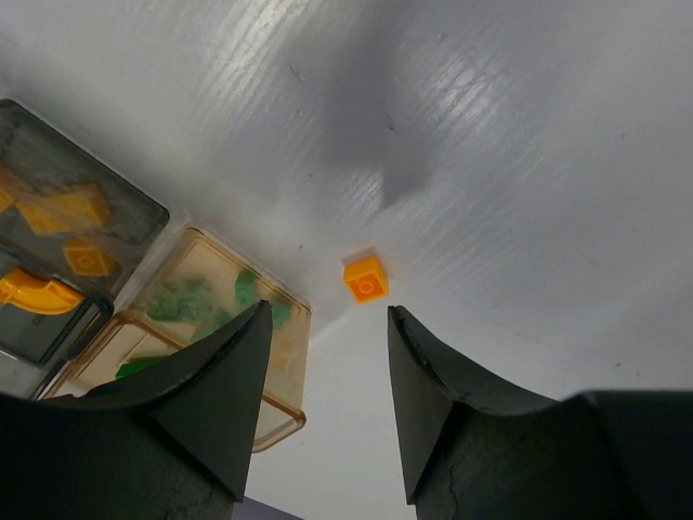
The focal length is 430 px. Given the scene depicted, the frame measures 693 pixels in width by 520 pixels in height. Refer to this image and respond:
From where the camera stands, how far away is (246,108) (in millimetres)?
159

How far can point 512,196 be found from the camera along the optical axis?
17.5 centimetres

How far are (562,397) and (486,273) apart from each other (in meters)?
0.107

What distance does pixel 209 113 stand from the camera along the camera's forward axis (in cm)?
16.1

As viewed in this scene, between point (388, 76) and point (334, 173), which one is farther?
point (334, 173)

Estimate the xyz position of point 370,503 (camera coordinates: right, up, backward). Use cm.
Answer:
(2.0, -18.9, -33.0)

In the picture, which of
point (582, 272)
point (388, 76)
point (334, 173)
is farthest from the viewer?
point (582, 272)

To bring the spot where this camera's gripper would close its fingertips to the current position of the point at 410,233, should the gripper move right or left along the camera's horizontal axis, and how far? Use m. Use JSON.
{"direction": "right", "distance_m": 0.035}

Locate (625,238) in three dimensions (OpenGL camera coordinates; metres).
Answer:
(0.122, 0.010, -0.183)

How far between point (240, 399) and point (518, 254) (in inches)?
5.47

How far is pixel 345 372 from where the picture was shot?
0.796ft

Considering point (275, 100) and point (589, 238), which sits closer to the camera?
point (275, 100)

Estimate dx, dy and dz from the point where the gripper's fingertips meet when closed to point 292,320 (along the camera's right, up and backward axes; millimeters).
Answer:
(-18, -9, -49)

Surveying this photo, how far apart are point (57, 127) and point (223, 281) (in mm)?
89

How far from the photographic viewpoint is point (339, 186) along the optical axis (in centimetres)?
17.6

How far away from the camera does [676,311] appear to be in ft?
0.674

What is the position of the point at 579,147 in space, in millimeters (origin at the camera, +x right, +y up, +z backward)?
(90, 44, -161)

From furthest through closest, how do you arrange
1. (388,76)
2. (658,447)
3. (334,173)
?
(334,173)
(388,76)
(658,447)

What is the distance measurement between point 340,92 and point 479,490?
0.444 ft

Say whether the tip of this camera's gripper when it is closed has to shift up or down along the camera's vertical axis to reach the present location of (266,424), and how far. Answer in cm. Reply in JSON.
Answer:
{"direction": "down", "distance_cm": 4.5}

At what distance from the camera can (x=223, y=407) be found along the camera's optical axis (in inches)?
3.70

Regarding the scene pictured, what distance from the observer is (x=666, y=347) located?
22.0 centimetres

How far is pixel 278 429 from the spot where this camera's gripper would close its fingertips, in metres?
0.053

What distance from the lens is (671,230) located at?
18.0 cm

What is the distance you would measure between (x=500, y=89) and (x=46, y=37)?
0.532 feet

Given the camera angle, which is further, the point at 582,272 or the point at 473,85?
the point at 582,272

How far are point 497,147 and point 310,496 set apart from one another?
0.295 metres
